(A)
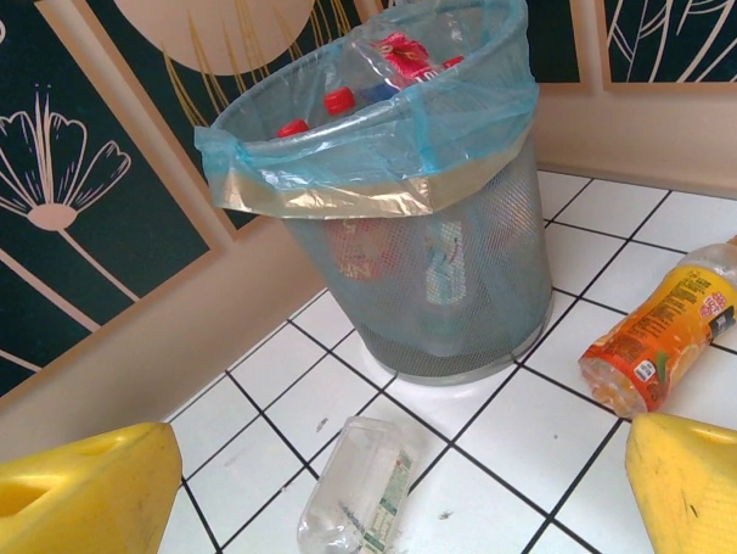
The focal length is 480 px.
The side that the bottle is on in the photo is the right.
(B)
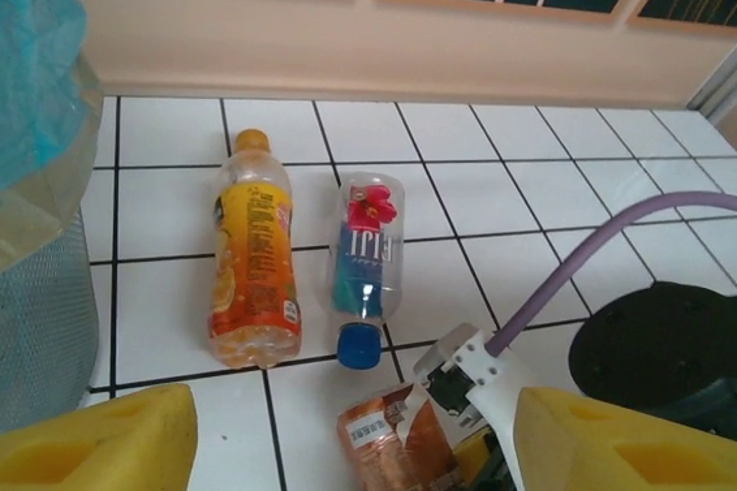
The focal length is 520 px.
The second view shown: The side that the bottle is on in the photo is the left.
